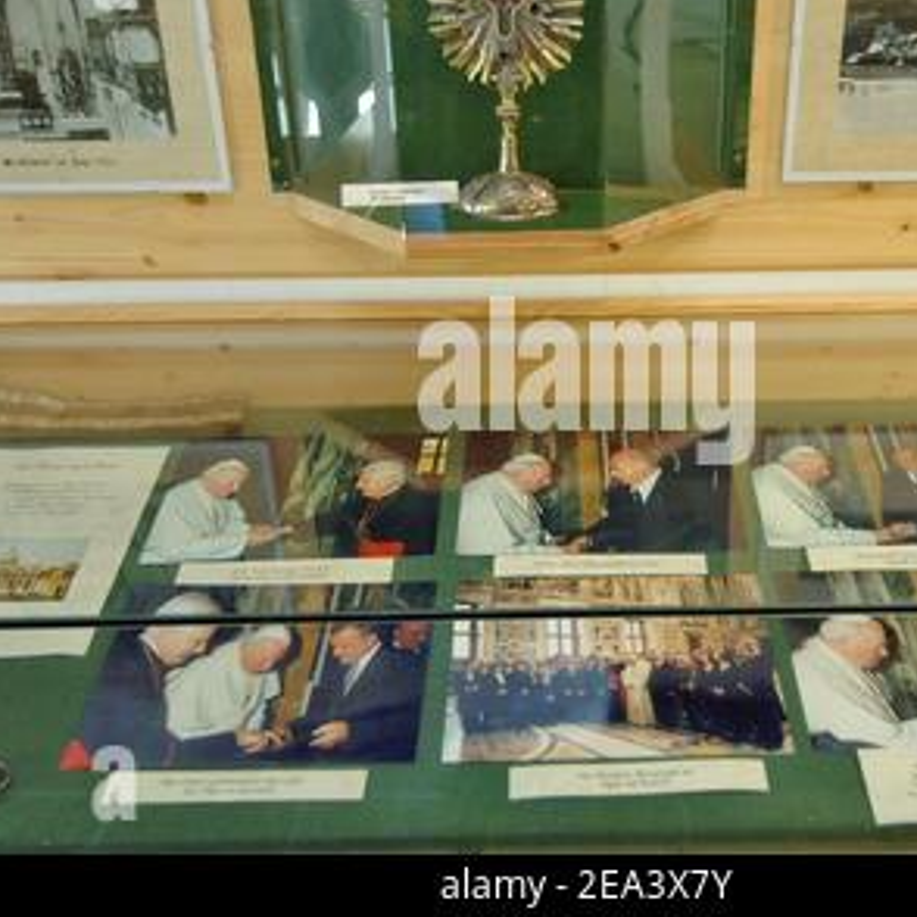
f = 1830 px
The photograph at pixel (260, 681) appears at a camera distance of 1.34 meters.
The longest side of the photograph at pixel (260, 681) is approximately 0.25 meters.
